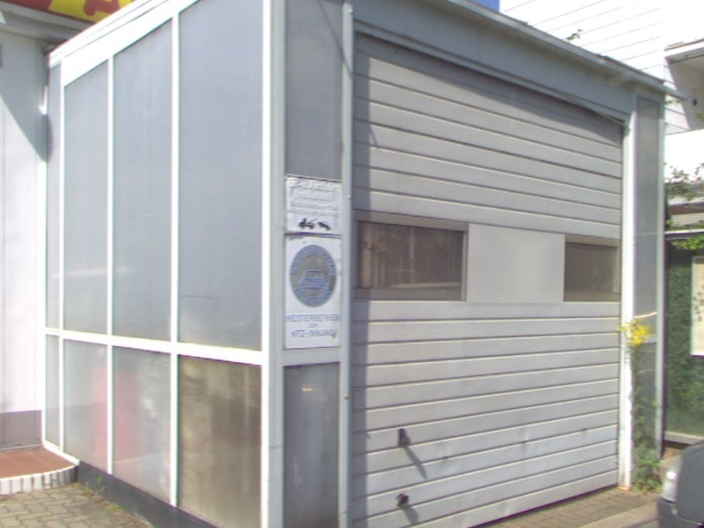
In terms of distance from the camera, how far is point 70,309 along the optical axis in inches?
244

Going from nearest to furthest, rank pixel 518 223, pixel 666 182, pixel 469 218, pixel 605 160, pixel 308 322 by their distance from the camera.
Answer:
pixel 308 322 < pixel 469 218 < pixel 518 223 < pixel 605 160 < pixel 666 182

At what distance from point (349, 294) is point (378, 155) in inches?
33.3

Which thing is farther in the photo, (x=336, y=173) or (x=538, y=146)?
(x=538, y=146)

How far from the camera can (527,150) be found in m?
5.13

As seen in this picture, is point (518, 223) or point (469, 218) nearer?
point (469, 218)

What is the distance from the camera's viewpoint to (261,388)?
3.73m

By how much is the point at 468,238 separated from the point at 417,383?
102 cm

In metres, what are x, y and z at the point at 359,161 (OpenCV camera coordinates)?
(0.04, -0.57, 4.11)

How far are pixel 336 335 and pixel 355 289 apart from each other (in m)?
0.33

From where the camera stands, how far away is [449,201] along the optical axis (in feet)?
15.0

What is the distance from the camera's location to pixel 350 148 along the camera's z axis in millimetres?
3964

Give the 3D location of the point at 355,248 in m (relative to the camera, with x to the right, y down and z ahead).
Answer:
(0.02, -0.08, 4.03)

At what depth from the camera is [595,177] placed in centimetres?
571

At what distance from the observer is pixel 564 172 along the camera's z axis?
5431 mm

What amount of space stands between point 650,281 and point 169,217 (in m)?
4.21

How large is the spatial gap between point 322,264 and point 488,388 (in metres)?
1.70

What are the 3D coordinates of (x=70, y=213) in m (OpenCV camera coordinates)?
(-2.43, -0.41, 6.10)

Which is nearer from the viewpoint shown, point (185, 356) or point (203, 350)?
point (203, 350)

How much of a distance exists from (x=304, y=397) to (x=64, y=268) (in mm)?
3230

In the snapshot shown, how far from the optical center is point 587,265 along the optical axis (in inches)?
274

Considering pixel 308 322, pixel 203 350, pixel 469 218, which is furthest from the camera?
pixel 469 218

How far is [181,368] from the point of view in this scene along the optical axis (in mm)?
4371
